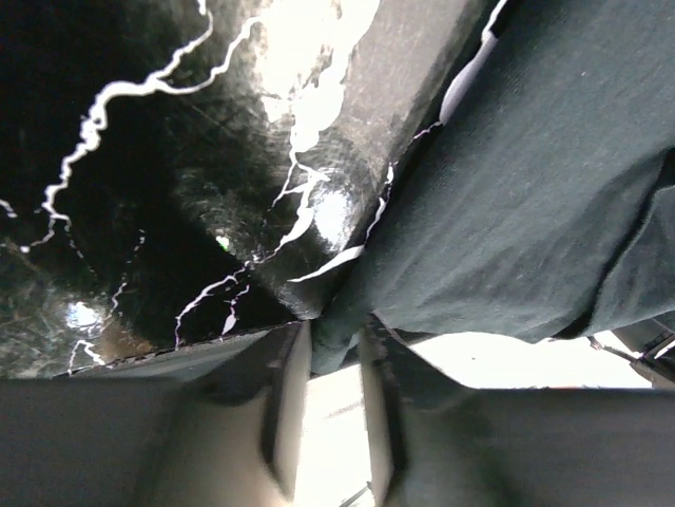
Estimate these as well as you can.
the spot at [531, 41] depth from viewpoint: 7.4 cm
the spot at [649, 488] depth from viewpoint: 2.9 cm
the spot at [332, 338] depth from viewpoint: 13.4 cm
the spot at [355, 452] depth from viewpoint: 35.0 cm
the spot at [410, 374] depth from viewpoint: 8.2 cm
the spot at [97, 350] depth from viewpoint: 8.3 cm
